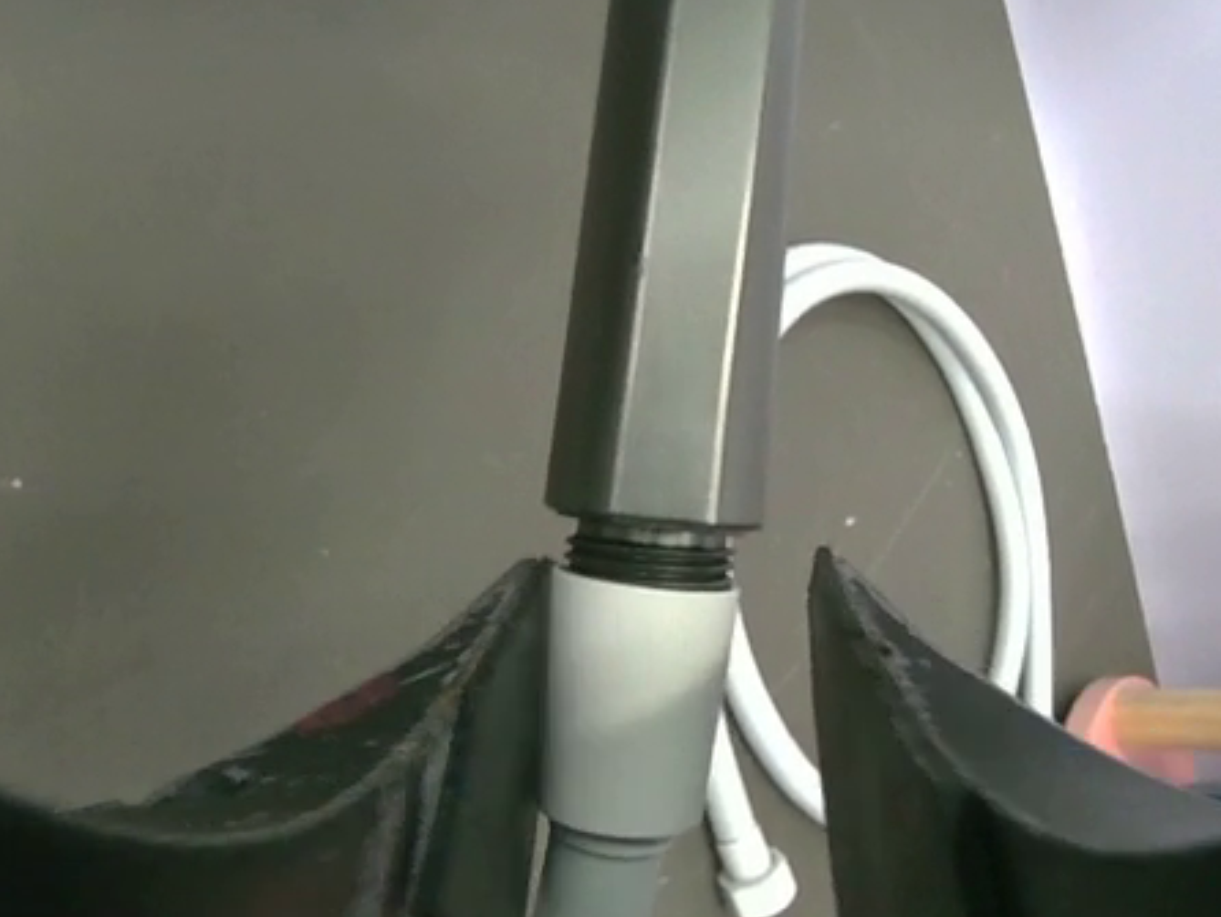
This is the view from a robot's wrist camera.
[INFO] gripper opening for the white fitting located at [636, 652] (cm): 2
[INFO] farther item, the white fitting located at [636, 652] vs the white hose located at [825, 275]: white hose
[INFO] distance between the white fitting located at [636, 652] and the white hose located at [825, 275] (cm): 32
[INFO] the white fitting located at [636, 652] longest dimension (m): 0.03
